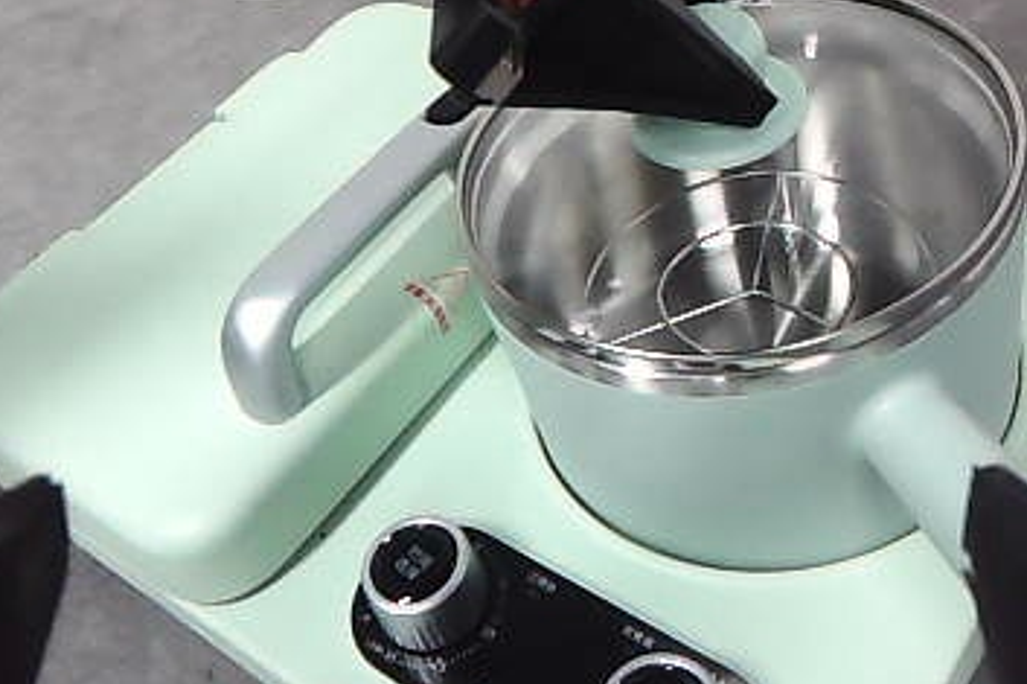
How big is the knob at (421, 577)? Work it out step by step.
Actual size ≈ 3.8 cm
Edges: (395, 525), (455, 645)
Size in pixels = sqrt((455 - 395)^2 + (645 - 525)^2) = 134 px
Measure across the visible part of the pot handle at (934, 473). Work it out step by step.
Actual size ≈ 2.6 cm
Edges: (902, 500), (988, 431)
Size in pixels = sqrt((988 - 902)^2 + (500 - 431)^2) = 110 px
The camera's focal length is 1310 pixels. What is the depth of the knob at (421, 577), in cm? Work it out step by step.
Depth = focal length * actual size / size in pixels = 1310 * 3.8 / 134 = 37.1 cm
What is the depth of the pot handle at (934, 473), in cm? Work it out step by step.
Depth = focal length * actual size / size in pixels = 1310 * 2.6 / 110 = 31.0 cm
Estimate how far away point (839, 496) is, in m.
0.345
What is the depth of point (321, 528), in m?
0.418
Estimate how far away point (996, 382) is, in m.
0.357
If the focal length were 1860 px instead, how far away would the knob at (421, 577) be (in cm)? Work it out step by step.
Depth = focal length * actual size / size in pixels = 1860 * 3.8 / 134 = 52.7 cm
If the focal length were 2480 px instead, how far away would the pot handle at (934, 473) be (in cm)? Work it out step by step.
Depth = focal length * actual size / size in pixels = 2480 * 2.6 / 110 = 58.6 cm
